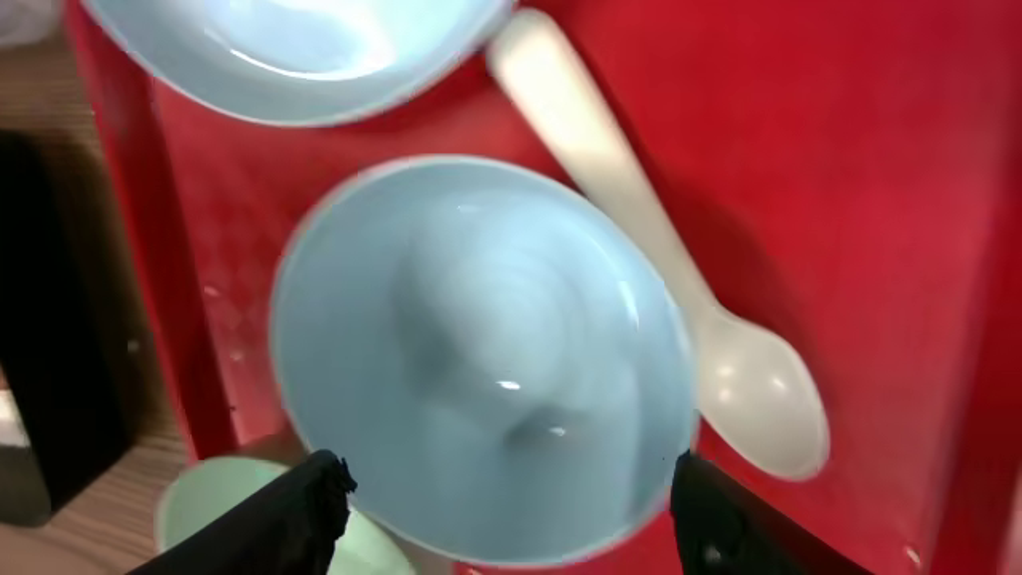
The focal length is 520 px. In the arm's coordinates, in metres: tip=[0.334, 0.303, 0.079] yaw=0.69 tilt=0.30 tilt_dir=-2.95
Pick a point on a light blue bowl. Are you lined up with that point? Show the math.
Light blue bowl: at (481, 341)
Where the gripper would land: (566, 337)
Gap right in the picture ≈ -0.028 m
Gap up in the picture ≈ -0.006 m
Picture right, in the arm's axes = (cos(yaw), sin(yaw)) = (cos(0.69), sin(0.69)) = (0.771, 0.637)
Picture up, in the arm's axes = (-sin(yaw), cos(yaw)) = (-0.637, 0.771)
Move = gap right · picture right + gap up · picture up = -0.028 · (0.771, 0.637) + (-0.006) · (-0.637, 0.771) = (-0.018, -0.022) m
New position = tip + move = (0.334, 0.303) + (-0.018, -0.022) = (0.316, 0.281) m
Length of the move = √((-0.018)² + (-0.022)²) = 0.028 m
Lined up (within 0.02 m)? 0.028 ≥ 0.02, so no
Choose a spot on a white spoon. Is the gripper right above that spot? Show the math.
White spoon: at (760, 406)
Where the gripper would land: (566, 337)
Gap right in the picture ≈ 0.058 m
Gap up in the picture ≈ -0.017 m
Picture right, in the arm's axes = (cos(yaw), sin(yaw)) = (cos(0.69), sin(0.69)) = (0.771, 0.637)
Picture up, in the arm's axes = (-sin(yaw), cos(yaw)) = (-0.637, 0.771)
Move = gap right · picture right + gap up · picture up = 0.058 · (0.771, 0.637) + (-0.017) · (-0.637, 0.771) = (0.056, 0.024) m
New position = tip + move = (0.334, 0.303) + (0.056, 0.024) = (0.390, 0.327) m
Length of the move = √(0.056² + 0.024²) = 0.061 m
Lined up (within 0.02 m)? 0.061 ≥ 0.02, so no
